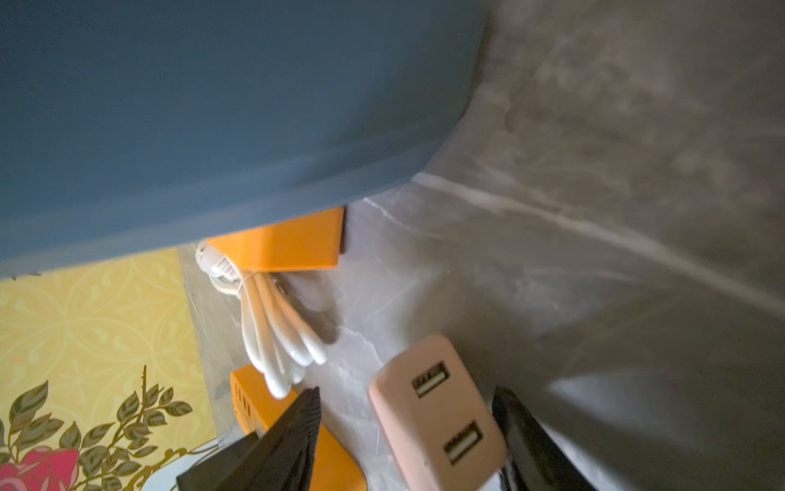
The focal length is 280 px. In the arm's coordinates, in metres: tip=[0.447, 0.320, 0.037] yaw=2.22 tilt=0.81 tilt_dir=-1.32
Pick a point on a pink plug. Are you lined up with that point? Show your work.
Pink plug: pixel (438, 416)
Where the gripper would land if lowered straight down: (401, 404)
Offset right in the picture: about 0.016 m
Offset up in the picture: about 0.006 m (measured parallel to the ground, though from here the point appears below the landing spot)
Picture right, in the arm's axes = (cos(yaw), sin(yaw)) = (cos(2.22), sin(2.22)) = (-0.605, 0.797)
Picture up, in the arm's axes = (-sin(yaw), cos(yaw)) = (-0.797, -0.605)
Move = offset right * picture right + offset up * picture up = 0.016 * (-0.605, 0.797) + 0.006 * (-0.797, -0.605) = (-0.014, 0.009) m
Target = tip + move = (0.447, 0.320) + (-0.014, 0.009) = (0.433, 0.329) m
Length of the move = sqrt((-0.014)^2 + 0.009^2) = 0.017 m
Lined up (within 0.02 m)? 0.017 < 0.02, so yes
